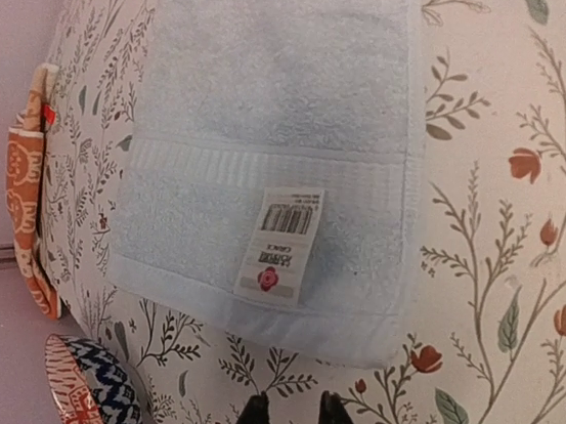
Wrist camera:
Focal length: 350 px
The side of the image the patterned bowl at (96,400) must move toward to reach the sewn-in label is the right.
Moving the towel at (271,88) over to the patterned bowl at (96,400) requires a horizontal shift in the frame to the left.
